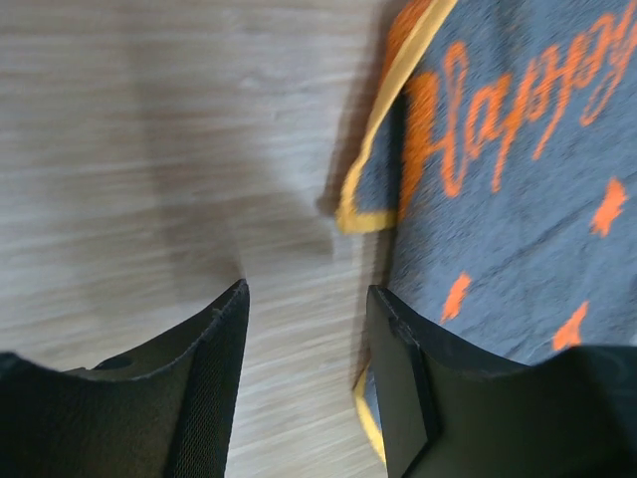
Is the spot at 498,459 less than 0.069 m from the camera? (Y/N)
Y

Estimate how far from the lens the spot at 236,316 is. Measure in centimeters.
11.8 cm or so.

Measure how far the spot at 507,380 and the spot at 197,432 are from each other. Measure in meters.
approx 0.062 m

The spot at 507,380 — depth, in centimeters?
Around 4.5 cm.

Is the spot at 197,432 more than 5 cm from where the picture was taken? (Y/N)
Y

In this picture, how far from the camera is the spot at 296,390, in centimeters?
I'd say 19.3 cm.

